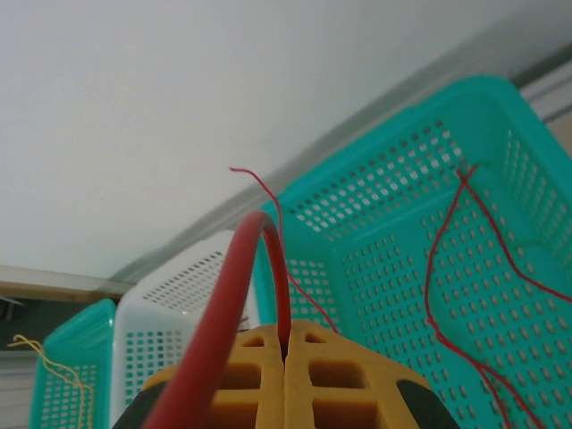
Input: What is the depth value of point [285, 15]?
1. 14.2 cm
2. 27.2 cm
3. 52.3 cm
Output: 2
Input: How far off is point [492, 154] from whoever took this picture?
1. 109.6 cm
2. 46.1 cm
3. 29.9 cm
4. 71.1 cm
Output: 3
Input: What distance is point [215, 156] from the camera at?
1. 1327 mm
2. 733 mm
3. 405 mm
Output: 3
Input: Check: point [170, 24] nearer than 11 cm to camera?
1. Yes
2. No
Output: 2
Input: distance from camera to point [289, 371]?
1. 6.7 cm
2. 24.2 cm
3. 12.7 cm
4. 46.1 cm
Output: 1
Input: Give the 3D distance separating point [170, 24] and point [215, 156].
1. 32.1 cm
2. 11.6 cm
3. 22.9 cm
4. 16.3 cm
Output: 4
